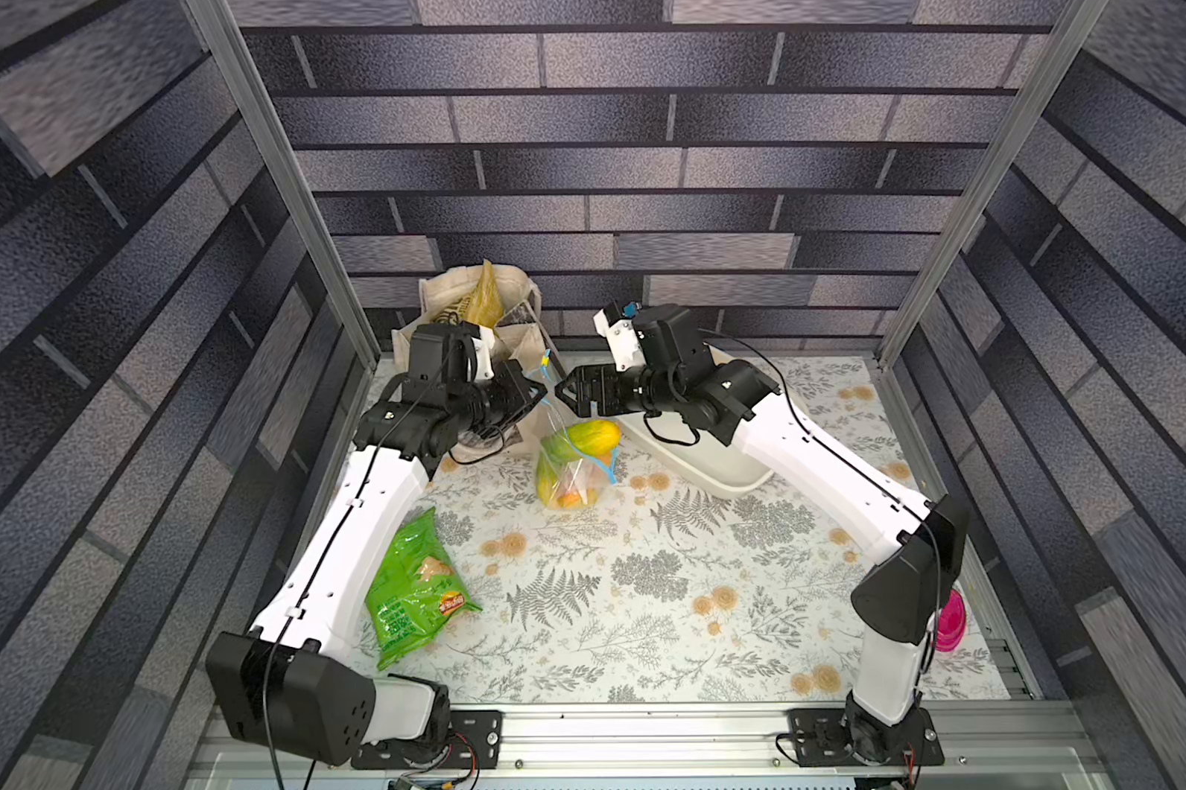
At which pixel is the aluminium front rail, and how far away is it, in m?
(1018, 774), 0.763 m
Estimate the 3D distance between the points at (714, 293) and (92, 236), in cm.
97.6
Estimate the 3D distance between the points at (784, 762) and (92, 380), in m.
0.958
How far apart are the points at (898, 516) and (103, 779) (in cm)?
88.6
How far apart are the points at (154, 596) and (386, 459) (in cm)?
43.7
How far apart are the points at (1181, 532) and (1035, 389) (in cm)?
27.5
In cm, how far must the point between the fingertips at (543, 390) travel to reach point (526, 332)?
14.0
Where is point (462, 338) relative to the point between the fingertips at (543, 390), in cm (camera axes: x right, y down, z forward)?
-6.8, -5.2, -18.2
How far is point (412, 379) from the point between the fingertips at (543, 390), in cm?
22.8
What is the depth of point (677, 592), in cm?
89.1
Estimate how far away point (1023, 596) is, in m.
0.871
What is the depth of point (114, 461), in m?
0.609
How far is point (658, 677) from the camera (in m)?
0.809
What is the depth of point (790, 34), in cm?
79.7
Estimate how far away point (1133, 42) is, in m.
0.690
